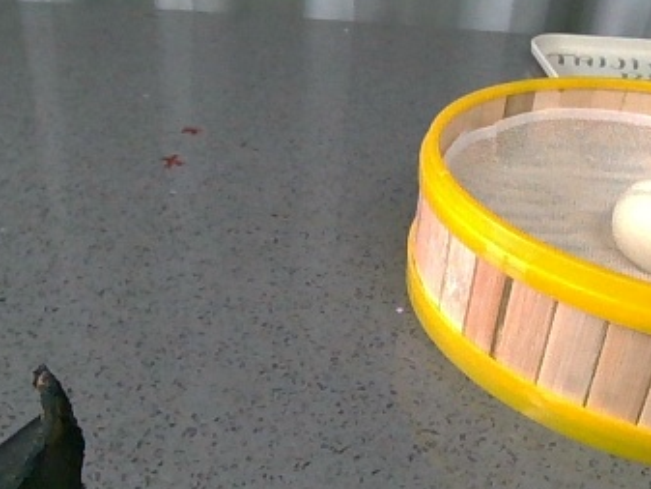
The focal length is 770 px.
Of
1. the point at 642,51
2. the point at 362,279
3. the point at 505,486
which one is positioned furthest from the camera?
the point at 642,51

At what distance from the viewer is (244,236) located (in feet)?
1.272

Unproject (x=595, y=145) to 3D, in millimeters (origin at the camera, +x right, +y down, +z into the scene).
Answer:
(146, -53, 417)

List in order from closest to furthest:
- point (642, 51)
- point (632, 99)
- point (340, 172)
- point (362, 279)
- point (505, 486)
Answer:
point (505, 486)
point (362, 279)
point (632, 99)
point (340, 172)
point (642, 51)

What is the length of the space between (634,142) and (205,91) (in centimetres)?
30.4

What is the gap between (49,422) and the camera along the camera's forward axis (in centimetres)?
8.9

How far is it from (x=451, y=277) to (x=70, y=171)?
0.249 metres

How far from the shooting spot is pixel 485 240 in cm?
27.4

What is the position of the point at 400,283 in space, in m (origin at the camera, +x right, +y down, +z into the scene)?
(0.035, 0.018, 0.357)

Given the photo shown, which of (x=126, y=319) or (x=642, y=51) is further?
(x=642, y=51)

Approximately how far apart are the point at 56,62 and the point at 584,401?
507 millimetres

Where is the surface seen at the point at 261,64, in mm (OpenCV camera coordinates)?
(-52, -148, 641)

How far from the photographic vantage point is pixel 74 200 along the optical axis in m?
0.413

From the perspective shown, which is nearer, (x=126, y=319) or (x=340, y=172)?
(x=126, y=319)

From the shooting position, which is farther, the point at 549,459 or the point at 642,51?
the point at 642,51

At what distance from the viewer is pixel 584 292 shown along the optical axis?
0.249 m

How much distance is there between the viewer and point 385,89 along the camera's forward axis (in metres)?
0.599

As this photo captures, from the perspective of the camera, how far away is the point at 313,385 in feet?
0.959

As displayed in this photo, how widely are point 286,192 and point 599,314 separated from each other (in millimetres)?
221

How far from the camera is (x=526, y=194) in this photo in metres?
0.376

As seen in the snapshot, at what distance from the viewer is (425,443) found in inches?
10.58

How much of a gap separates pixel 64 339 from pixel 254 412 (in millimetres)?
89

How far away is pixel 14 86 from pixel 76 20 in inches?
7.57
